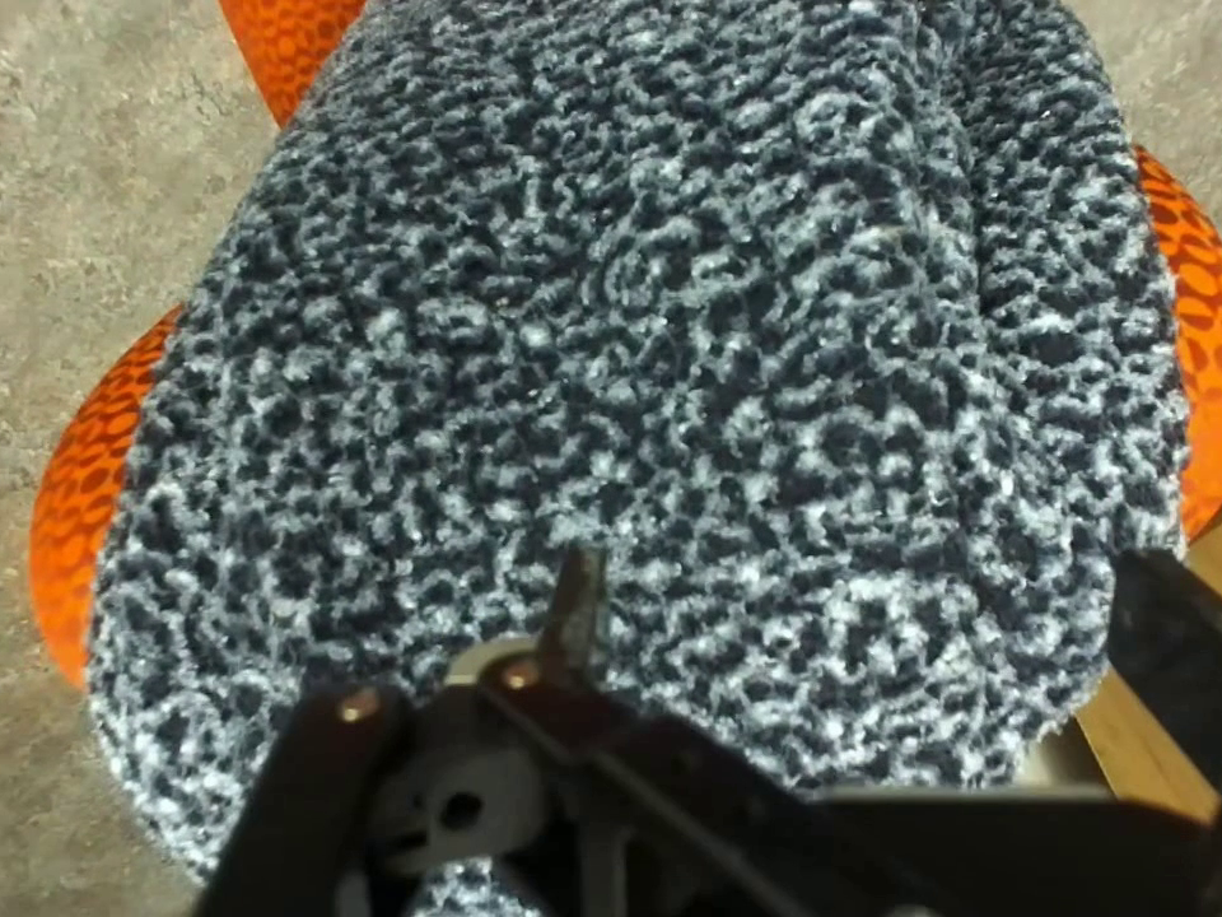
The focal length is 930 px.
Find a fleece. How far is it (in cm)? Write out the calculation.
Pixel: (682, 317)
Edges: (128, 460), (1174, 335)
Span in pixels = sqrt((1174 - 128)**2 + (460 - 335)**2) = 1053 px
Physical span ~ 29.4 cm
Depth = focal length * physical span / span in pixels = 930 * 29.4 / 1053 = 26.0 cm
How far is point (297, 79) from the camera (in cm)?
64.3
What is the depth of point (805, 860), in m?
0.077
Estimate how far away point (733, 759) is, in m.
0.093
